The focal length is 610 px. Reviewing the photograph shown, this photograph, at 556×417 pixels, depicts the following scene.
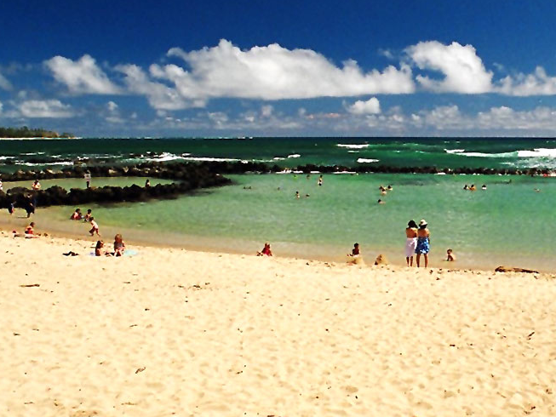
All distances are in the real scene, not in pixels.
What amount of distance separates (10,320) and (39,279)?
2.94 m

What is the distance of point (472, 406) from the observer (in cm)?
623

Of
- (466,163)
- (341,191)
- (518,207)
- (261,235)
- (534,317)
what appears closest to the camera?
(534,317)

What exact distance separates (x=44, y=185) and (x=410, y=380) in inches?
1494

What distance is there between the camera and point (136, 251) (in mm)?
16309

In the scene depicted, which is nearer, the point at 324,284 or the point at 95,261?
the point at 324,284

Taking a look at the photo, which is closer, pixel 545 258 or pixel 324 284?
pixel 324 284

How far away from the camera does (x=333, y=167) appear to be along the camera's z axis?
55979 mm

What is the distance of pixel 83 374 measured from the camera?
24.0 feet

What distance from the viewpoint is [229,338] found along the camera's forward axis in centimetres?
862

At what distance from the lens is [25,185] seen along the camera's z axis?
133ft

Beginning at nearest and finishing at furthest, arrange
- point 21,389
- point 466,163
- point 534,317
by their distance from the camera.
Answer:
point 21,389
point 534,317
point 466,163

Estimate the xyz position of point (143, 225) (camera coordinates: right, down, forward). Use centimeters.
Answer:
(-476, 64, 2378)

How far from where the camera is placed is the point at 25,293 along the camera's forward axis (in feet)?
36.9

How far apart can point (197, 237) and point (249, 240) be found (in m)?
1.82

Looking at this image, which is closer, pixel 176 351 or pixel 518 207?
pixel 176 351

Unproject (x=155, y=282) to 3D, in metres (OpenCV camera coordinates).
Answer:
(-2.24, 1.39, 12.26)

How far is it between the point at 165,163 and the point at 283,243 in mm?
40505

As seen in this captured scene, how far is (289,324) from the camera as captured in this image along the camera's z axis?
9226mm

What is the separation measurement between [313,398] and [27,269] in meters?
8.75

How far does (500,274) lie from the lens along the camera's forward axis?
12.9 m

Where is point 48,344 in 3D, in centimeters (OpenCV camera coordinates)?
(-283, 171, 844)

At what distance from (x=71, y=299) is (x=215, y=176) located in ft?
108
